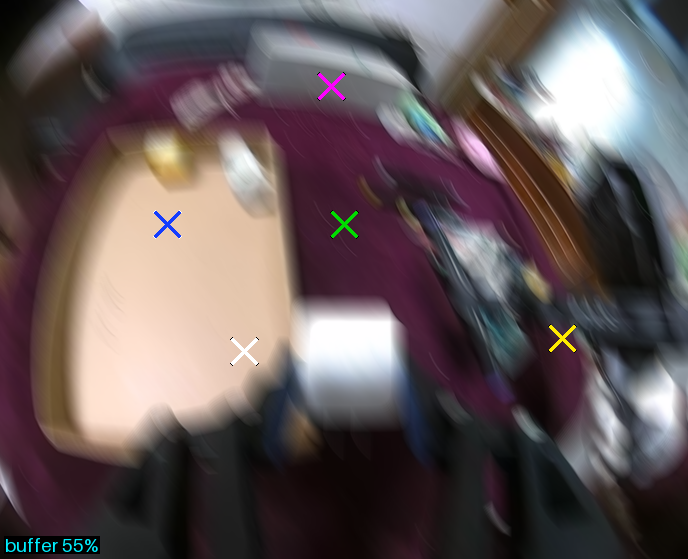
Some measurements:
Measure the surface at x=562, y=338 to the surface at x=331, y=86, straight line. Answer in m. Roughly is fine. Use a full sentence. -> The distance of the surface at x=562, y=338 from the surface at x=331, y=86 is about 0.60 meters.
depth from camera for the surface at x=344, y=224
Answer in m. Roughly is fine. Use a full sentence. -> The surface at x=344, y=224 lies at roughly 0.28 meters from the camera.
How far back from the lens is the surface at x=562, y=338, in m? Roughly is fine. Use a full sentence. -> In this image, the depth of the surface at x=562, y=338 is roughly 0.35 meters.
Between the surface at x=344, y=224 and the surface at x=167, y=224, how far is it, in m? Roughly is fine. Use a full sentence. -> The surface at x=344, y=224 lies at a distance from the surface at x=167, y=224 of about 0.18 meters.
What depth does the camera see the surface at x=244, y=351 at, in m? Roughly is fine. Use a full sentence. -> The camera is separated from the surface at x=244, y=351 by 0.18 meters.
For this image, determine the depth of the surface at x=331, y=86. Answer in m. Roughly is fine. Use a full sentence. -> The depth of the surface at x=331, y=86 is 0.35 meters.
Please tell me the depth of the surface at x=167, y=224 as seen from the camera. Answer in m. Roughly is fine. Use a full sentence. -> The range from the camera to the surface at x=167, y=224 is 0.20 meters.
